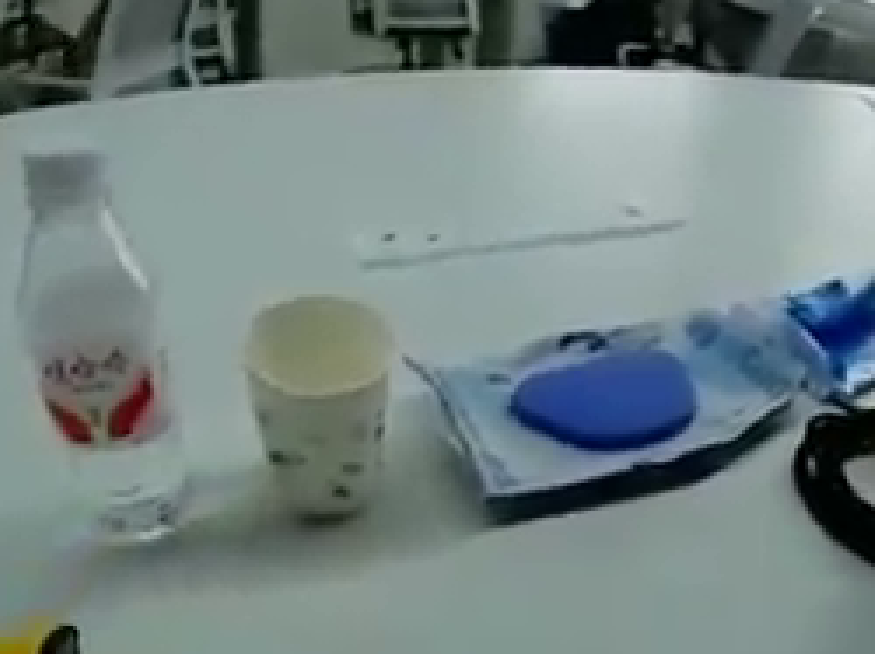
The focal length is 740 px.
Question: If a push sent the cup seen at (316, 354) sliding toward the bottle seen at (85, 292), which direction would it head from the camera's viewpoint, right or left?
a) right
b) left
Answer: b

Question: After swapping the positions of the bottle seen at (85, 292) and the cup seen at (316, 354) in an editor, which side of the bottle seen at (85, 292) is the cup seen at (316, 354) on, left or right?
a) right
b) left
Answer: b

